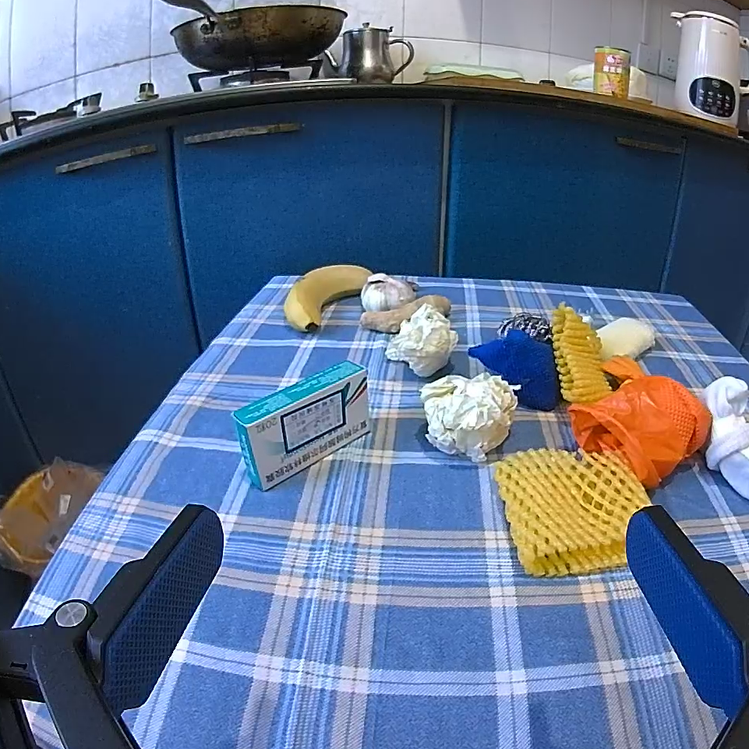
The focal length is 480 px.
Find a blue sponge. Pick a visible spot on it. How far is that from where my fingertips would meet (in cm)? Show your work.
Where the fingertips would meet: at (428, 495), depth ≈ 13.1 cm
Blue sponge: at (519, 359), depth ≈ 34.1 cm
Forward = object depth - fingertip depth = 34.1 - 13.1 = 21.0 cm
Right of the fingertips ≈ 6.5 cm
Down from the fingertips ≈ -4.2 cm
Distance = √(forward² + right² + down²) = √(21.0² + 6.5² + (-4.2)²) = 22.4 cm
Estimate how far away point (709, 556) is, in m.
0.230
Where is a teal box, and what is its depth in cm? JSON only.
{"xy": [294, 426], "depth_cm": 27.4}
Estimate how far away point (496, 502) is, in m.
0.273
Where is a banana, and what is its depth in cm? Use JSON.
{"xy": [320, 285], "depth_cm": 49.4}
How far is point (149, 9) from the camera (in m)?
0.719
